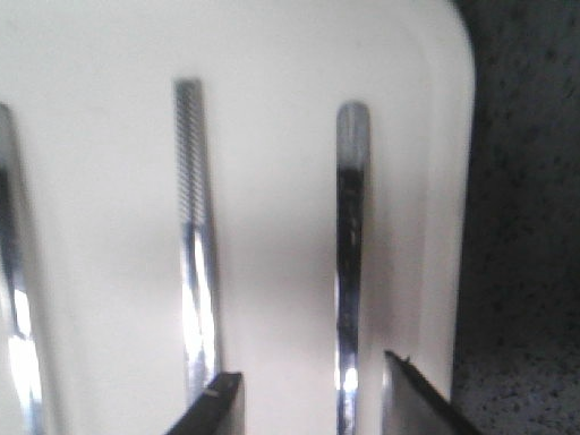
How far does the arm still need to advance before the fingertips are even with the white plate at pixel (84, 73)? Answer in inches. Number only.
3.0
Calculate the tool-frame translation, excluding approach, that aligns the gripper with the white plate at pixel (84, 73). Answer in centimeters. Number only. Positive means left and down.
(6.9, -6.4)
